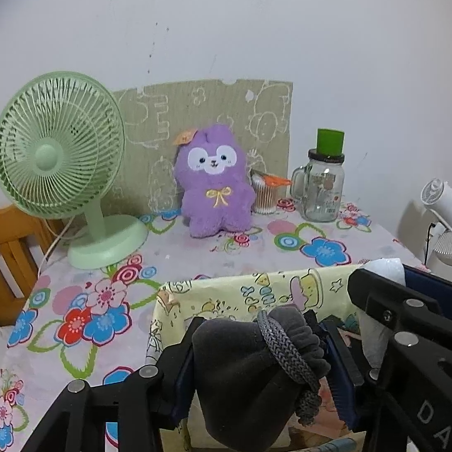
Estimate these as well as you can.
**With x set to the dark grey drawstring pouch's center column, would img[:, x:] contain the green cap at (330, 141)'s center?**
yes

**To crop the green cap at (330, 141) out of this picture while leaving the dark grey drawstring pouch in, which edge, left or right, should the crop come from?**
right

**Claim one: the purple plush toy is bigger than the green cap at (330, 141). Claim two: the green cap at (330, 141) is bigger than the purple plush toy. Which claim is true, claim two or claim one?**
claim one

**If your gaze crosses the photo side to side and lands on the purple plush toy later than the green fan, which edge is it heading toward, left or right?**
right

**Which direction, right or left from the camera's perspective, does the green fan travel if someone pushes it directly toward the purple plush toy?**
right

